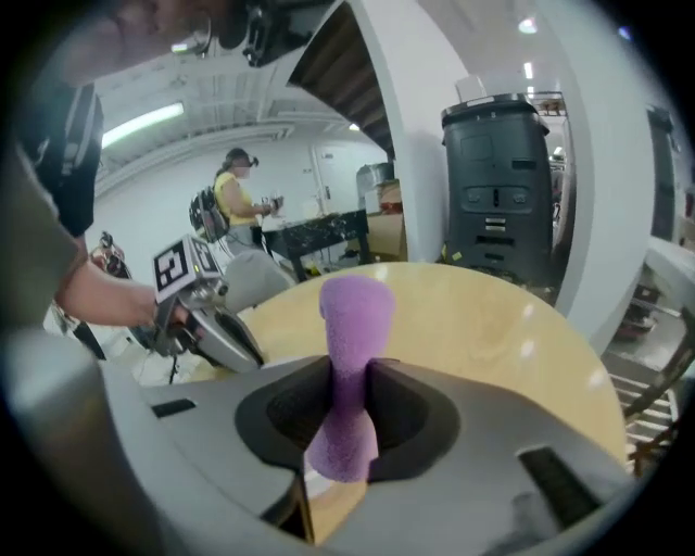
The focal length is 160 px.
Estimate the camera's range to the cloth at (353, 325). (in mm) Somewhere near 99 millimetres.
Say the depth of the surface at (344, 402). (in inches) The surface at (344, 402) sits about 3.8 inches away.
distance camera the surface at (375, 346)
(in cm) Close to 10.2 centimetres.
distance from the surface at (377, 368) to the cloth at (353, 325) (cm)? I'd say 3.0 centimetres.
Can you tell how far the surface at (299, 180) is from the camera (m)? Depth: 2.609 metres.
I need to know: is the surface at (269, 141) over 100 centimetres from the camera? yes
